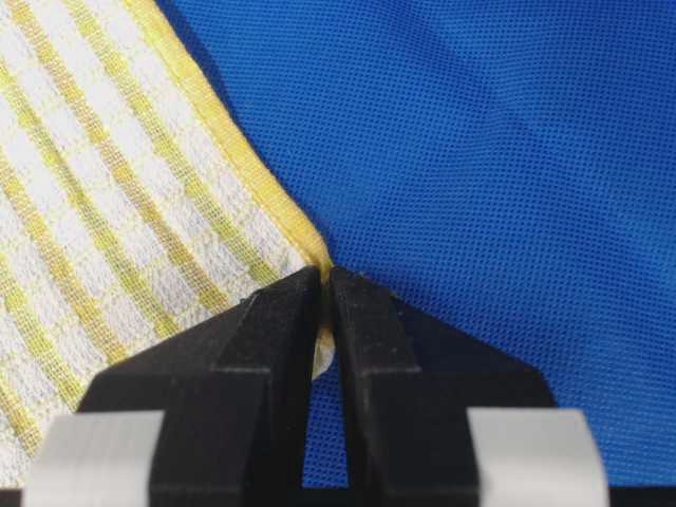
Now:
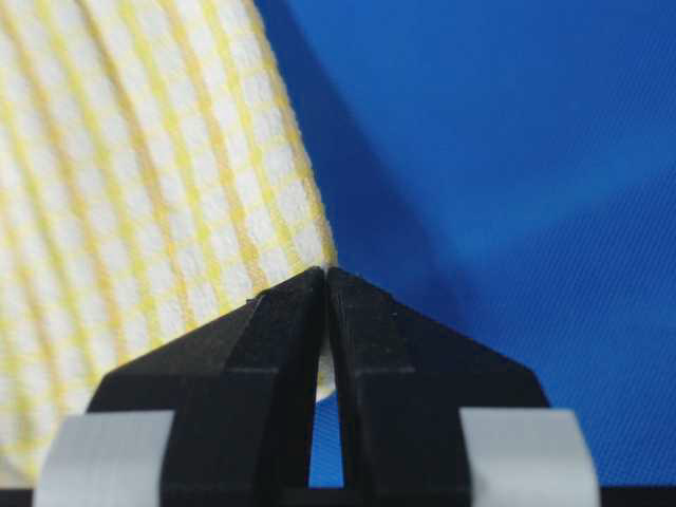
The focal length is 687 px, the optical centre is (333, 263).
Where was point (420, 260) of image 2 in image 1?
out of view
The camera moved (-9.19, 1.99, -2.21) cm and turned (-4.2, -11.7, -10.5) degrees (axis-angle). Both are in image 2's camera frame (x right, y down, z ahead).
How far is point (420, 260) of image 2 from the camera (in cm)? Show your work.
Same point in image 1: out of view, so can't triangulate
Estimated depth ≈ 20.7 cm
